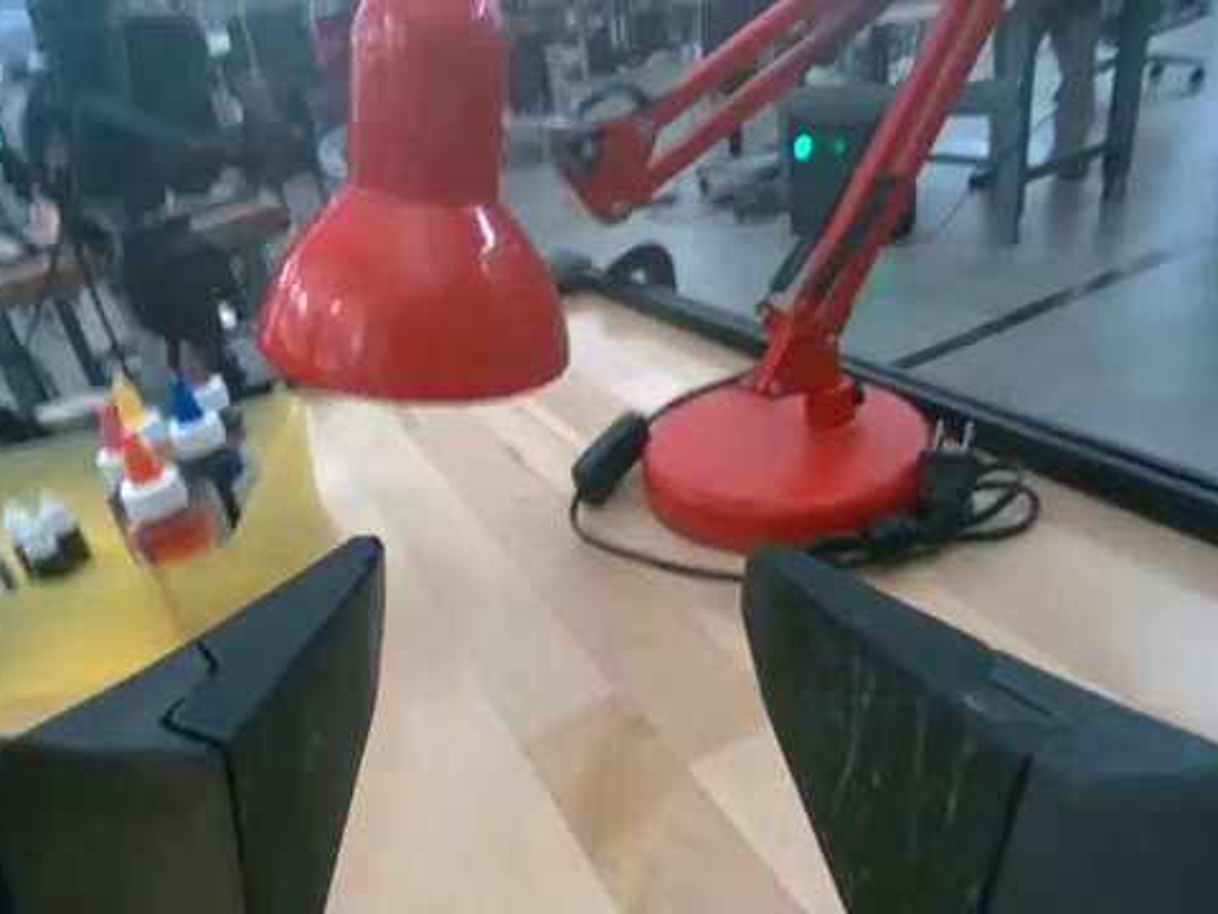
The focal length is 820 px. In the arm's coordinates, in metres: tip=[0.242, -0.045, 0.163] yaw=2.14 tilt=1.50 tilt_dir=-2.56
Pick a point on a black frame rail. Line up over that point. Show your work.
Black frame rail: at (1168, 493)
Going straight down, the gripper lands: below the image
Gap right in the image ≈ 0.246 m
Gap up in the image ≈ 0.210 m
Image right, in the arm's axes = (cos(yaw), sin(yaw)) = (cos(2.14), sin(2.14)) = (-0.539, 0.842)
Image up, in the arm's axes = (-sin(yaw), cos(yaw)) = (-0.842, -0.539)
Move = gap right * image right + gap up * image up = 0.246 * (-0.539, 0.842) + 0.210 * (-0.842, -0.539) = (-0.309, 0.094) m
Goal = tip + move = (0.242, -0.045) + (-0.309, 0.094) = (-0.067, 0.049) m
Distance to move = sqrt((-0.309)^2 + 0.094^2) = 0.323 m
Already lined up (within 0.02 m)? 0.323 >= 0.02, so no
